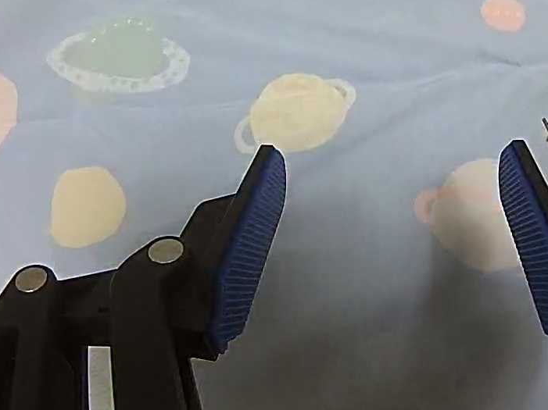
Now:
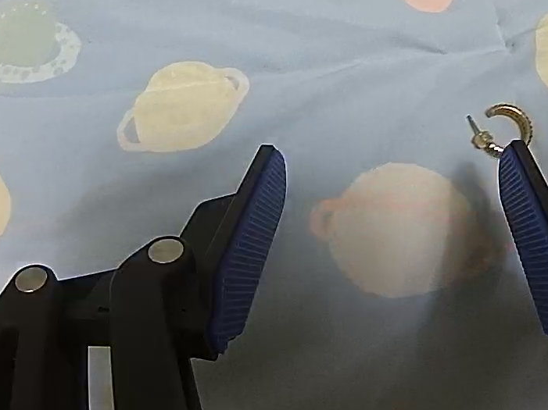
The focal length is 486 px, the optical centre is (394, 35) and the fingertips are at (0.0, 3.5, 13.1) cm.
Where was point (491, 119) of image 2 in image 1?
out of view
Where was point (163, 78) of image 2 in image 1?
[275, 88]
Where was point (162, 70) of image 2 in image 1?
[274, 82]
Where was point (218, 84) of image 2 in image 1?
[327, 93]
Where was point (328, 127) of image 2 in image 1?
[425, 129]
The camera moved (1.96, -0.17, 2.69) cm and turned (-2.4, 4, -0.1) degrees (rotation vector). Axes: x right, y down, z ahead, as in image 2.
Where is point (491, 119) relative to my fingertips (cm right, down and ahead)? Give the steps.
Match in image 1: out of view, so can't triangulate
Estimated depth ≈ 15.1 cm
Right of the camera = (x - centre x) × depth / focal length = (491 - 394) × 15.1 / 486 = 3.0 cm
Down from the camera = (y - centre y) × depth / focal length = (119 - 35) × 15.1 / 486 = 2.6 cm
Offset = (right, down, depth) - fingertips = (3.0, 2.6, 15.1) - (0.0, 3.5, 13.1) = (3.0, -0.9, 2.0) cm
Between the fingers? no
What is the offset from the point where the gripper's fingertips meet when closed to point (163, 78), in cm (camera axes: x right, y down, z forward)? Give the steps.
Match in image 1: (275, 88)
Lens distortion: too large to triangulate
Estimated depth ≈ 14.8 cm
Right of the camera ≈ -7.7 cm
Down from the camera ≈ 1.4 cm
Offset = (right, down, depth) - fingertips = (-7.7, 1.4, 14.8) - (0.0, 3.5, 13.1) = (-7.7, -2.1, 1.7) cm
Between the fingers? no
